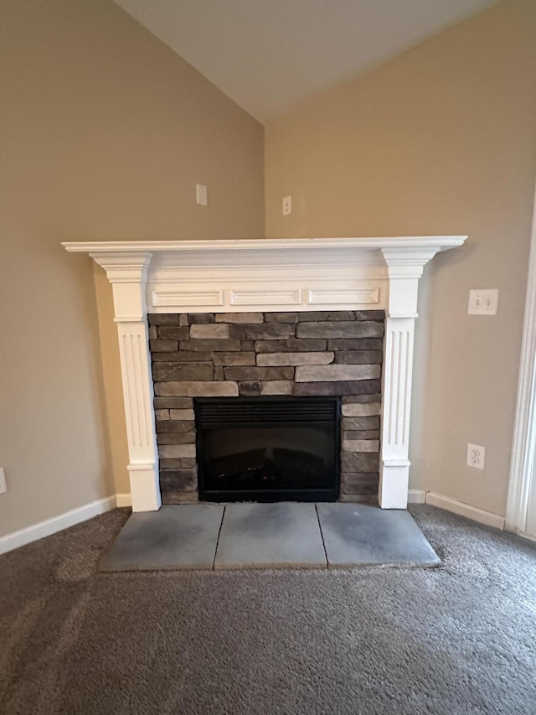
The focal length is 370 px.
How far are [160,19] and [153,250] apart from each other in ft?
3.85

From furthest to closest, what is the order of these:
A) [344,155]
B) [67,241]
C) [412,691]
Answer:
[344,155] > [67,241] > [412,691]

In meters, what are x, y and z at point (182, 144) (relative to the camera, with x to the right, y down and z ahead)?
(-0.49, -1.22, 2.14)

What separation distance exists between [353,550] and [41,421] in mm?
1619

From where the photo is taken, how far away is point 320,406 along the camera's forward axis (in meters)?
2.06

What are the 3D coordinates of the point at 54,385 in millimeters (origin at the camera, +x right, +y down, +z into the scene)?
(-1068, 139, 1869)

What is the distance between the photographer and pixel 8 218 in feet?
5.46

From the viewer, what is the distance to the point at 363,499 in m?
2.10

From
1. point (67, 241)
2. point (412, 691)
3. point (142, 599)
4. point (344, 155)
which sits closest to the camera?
point (412, 691)

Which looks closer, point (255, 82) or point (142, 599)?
point (142, 599)

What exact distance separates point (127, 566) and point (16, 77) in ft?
7.14

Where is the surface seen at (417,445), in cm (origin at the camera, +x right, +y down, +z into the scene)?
(84, 49, 210)

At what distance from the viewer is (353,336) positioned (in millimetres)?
1964

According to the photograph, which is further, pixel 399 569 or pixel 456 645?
pixel 399 569

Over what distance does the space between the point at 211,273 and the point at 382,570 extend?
1581mm

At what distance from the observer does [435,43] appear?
176cm

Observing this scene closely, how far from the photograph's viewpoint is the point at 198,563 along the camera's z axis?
1647mm

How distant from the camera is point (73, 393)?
1935 millimetres

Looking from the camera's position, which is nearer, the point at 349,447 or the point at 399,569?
the point at 399,569

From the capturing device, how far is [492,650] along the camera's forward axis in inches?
49.6

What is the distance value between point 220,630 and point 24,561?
3.35ft

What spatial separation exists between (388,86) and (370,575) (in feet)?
7.74

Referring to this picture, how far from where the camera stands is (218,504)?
6.91ft
